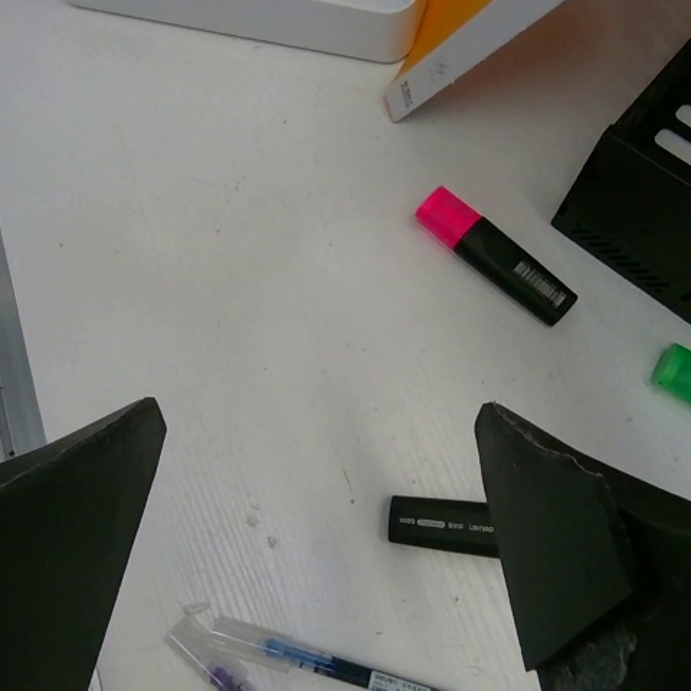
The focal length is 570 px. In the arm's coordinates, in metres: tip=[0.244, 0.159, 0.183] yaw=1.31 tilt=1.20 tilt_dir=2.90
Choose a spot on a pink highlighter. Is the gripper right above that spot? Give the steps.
Pink highlighter: at (477, 241)
Where the gripper would land: (341, 478)
Gap right in the picture ≈ 0.078 m
Gap up in the picture ≈ 0.133 m
Picture right, in the arm's axes = (cos(yaw), sin(yaw)) = (cos(1.31), sin(1.31)) = (0.258, 0.966)
Picture up, in the arm's axes = (-sin(yaw), cos(yaw)) = (-0.966, 0.258)
Move = gap right × picture right + gap up × picture up = 0.078 × (0.258, 0.966) + 0.133 × (-0.966, 0.258) = (-0.108, 0.110) m
Target = tip + move = (0.244, 0.159) + (-0.108, 0.110) = (0.136, 0.269) m
Distance to move = √((-0.108)² + 0.110²) = 0.154 m
Lined up (within 0.02 m)? 0.154 ≥ 0.02, so no
